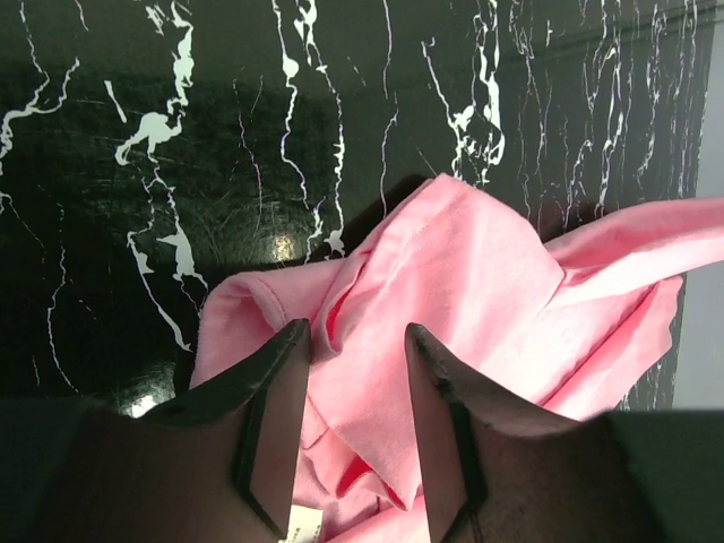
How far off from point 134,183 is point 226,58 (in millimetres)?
53

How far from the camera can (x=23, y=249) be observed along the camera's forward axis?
0.115 m

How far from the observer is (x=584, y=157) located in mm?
356

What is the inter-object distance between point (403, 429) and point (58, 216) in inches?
5.69

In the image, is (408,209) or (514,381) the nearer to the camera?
(408,209)

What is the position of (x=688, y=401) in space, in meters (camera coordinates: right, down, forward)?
(0.541, 0.209, 0.727)

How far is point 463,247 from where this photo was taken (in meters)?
0.215

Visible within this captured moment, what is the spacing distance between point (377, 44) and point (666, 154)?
0.487m

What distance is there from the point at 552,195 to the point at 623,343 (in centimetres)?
19.8

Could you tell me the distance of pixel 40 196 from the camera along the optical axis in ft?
0.381

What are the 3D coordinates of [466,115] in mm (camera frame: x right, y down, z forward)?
(56, -87, 240)

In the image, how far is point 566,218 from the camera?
347 millimetres

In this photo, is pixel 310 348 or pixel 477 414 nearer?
pixel 477 414

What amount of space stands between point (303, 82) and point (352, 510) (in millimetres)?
191

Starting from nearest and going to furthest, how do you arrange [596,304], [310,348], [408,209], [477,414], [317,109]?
[477,414], [310,348], [317,109], [408,209], [596,304]

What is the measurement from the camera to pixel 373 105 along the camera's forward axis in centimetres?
19.3

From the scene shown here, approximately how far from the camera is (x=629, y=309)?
0.472 meters

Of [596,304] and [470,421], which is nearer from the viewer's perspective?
[470,421]

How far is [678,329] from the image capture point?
0.695m

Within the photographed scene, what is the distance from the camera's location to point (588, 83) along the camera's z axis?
344 mm

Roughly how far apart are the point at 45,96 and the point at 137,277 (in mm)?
54

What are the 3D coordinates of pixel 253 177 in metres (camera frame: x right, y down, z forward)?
(-0.039, -0.035, 0.158)

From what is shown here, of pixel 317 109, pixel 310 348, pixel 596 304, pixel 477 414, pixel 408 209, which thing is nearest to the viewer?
pixel 477 414
